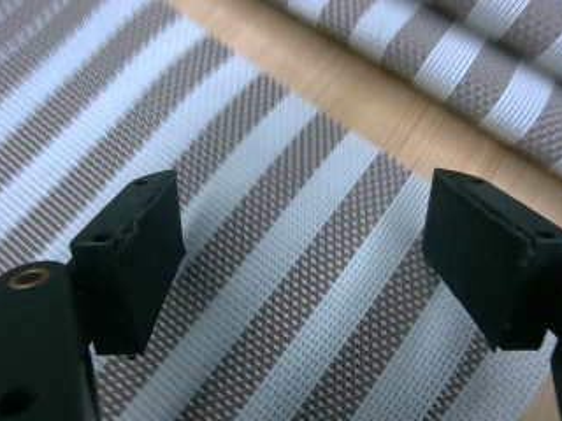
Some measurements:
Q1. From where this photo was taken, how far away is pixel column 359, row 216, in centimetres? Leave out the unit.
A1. 10.8

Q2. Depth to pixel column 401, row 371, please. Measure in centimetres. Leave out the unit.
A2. 9.8

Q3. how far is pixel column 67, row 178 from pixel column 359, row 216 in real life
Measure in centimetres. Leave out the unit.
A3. 8.4

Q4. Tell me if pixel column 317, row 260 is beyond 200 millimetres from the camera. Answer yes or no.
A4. no

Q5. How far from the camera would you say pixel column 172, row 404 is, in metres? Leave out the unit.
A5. 0.095

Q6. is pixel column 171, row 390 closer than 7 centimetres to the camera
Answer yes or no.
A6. no

